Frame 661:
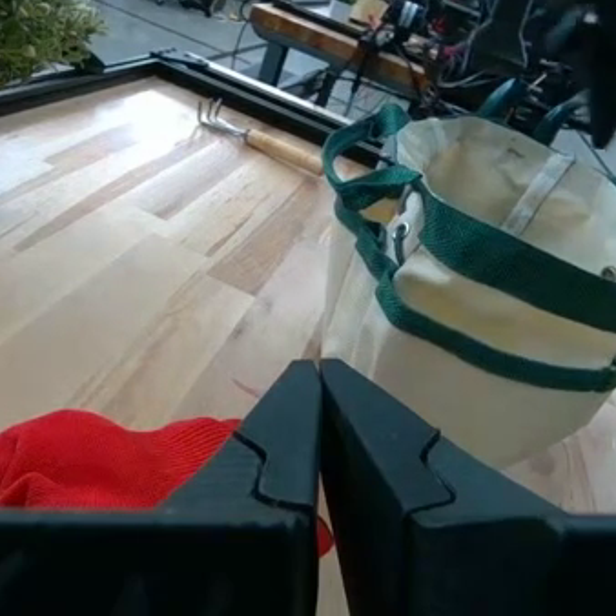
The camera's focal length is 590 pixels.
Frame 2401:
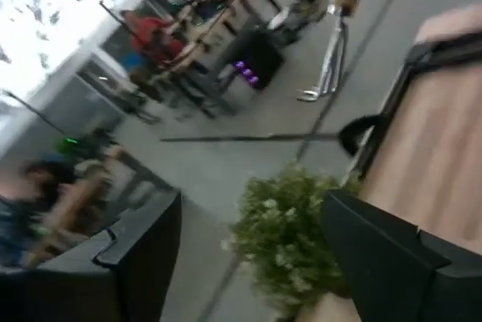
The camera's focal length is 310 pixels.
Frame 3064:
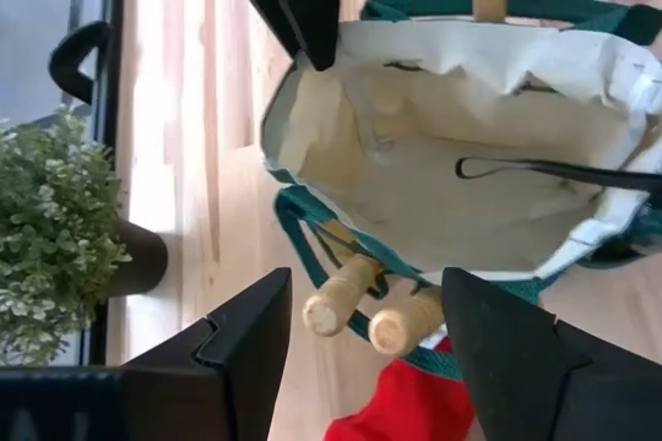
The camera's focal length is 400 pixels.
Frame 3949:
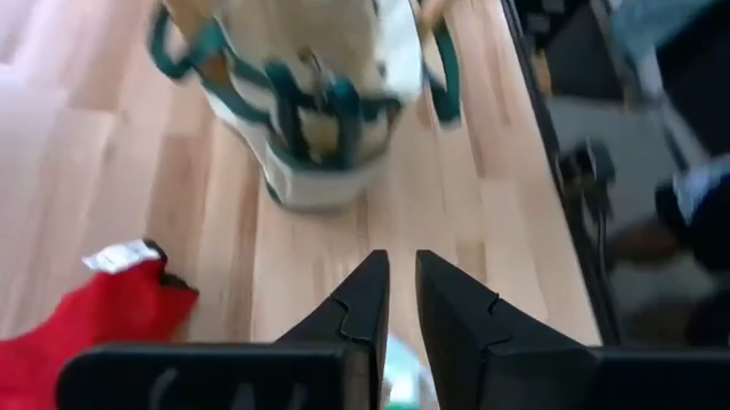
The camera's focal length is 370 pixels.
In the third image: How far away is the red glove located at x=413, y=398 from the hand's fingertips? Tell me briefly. I'd put it at 15.9 cm.
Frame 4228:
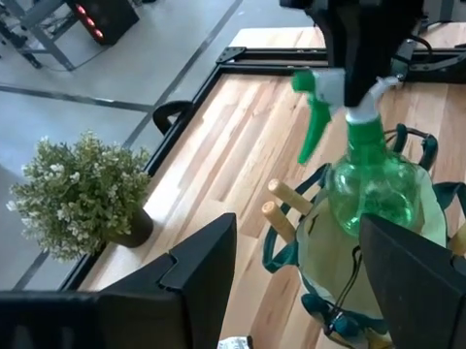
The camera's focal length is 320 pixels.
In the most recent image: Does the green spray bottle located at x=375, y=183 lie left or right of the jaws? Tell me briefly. right
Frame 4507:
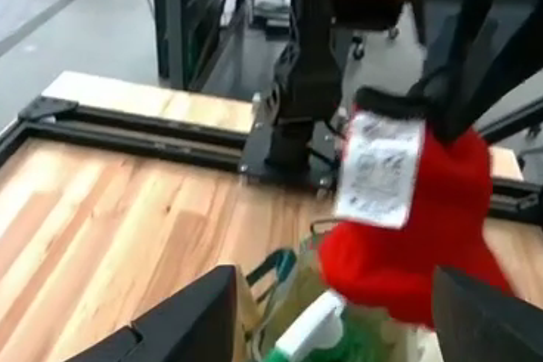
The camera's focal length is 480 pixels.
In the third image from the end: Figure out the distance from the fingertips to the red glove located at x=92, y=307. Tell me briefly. Approximately 20.9 cm.
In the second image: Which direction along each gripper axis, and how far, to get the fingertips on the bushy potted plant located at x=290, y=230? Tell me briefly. 5.6 cm right, 13.8 cm down and 19.3 cm forward in the hand's frame.
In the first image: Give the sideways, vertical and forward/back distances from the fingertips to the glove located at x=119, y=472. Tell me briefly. 5.5 cm left, 6.3 cm down and 6.1 cm forward to reach the glove located at x=119, y=472.
